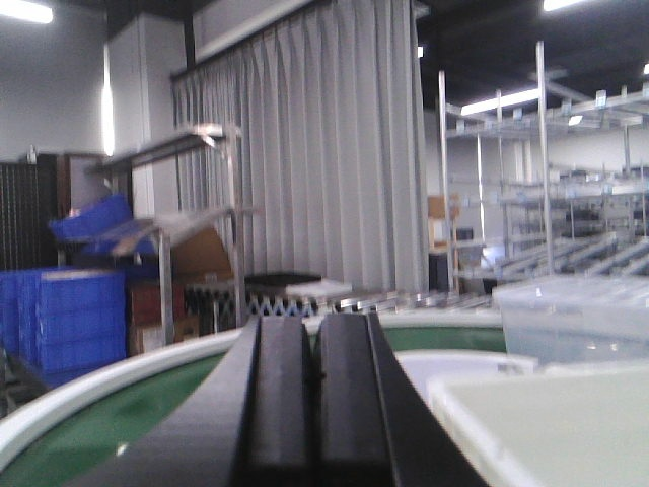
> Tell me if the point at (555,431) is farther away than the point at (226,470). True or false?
true
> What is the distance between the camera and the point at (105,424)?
The point at (105,424) sits about 100.9 centimetres away.
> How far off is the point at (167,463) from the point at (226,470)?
The distance is about 0.8 centimetres.
